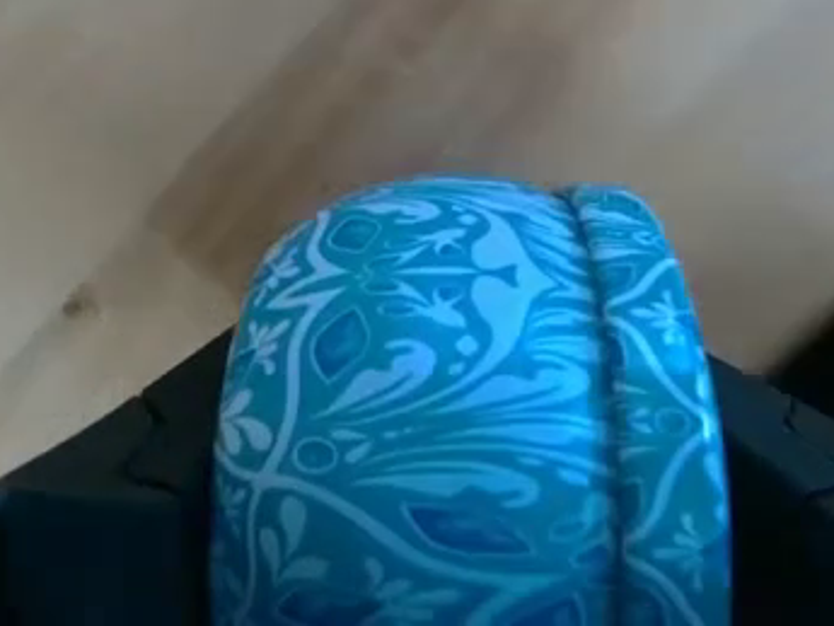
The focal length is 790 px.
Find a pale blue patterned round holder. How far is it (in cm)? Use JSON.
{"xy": [470, 472], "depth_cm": 5.8}
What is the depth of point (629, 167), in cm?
11.7
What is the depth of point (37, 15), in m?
0.098
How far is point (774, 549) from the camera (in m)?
0.061
